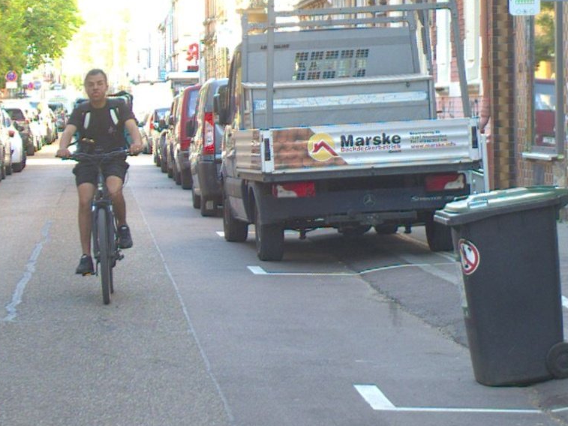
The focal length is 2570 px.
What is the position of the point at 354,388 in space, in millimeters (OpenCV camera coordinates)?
(389, 961, 14210)

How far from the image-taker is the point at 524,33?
115ft

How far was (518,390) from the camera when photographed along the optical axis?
46.7 feet

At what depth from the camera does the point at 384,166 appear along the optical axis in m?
24.1

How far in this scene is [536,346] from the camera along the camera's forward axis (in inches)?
560

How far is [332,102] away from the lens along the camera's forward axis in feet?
85.4

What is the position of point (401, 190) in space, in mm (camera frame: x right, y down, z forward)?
(1118, -208, 24579)

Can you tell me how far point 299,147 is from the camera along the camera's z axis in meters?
24.1

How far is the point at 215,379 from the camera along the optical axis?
14470 mm

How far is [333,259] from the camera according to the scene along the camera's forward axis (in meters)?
25.6

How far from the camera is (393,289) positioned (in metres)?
21.7

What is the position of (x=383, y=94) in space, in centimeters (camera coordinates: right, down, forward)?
(100, -120, 2608)
